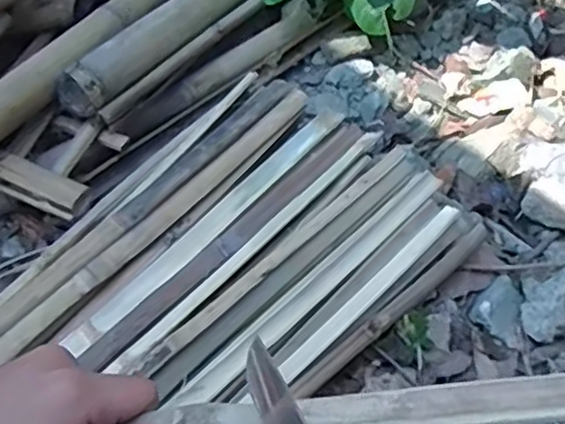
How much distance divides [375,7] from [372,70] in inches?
4.89

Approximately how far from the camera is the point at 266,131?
97.4 cm

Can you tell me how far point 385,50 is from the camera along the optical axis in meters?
1.22

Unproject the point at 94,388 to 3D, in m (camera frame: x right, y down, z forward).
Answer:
(-0.080, 0.074, 0.277)

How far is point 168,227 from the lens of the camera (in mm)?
877

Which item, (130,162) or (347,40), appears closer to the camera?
(130,162)

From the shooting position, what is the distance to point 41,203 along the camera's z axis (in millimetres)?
920

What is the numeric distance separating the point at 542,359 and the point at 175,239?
19.74 inches

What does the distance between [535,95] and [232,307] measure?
716 millimetres

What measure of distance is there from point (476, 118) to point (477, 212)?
0.23 m

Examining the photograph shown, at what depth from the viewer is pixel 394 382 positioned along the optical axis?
0.82 meters

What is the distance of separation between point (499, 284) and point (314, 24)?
61.4cm

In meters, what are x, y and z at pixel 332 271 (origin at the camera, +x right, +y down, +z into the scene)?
(0.064, 0.076, 0.844)

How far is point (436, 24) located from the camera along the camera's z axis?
1303 millimetres

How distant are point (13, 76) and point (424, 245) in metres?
0.65

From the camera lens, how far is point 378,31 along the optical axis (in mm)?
1145

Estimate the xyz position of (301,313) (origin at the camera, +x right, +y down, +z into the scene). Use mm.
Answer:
(23, 125, 809)

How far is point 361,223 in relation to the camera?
0.89 meters

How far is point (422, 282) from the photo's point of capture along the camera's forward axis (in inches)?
34.10

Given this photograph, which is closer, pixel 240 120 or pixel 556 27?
pixel 240 120

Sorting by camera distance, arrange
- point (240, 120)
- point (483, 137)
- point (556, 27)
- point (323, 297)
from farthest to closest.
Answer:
point (556, 27), point (483, 137), point (240, 120), point (323, 297)

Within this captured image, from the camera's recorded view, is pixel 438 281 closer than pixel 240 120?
Yes

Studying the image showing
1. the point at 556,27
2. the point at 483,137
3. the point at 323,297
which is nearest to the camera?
the point at 323,297
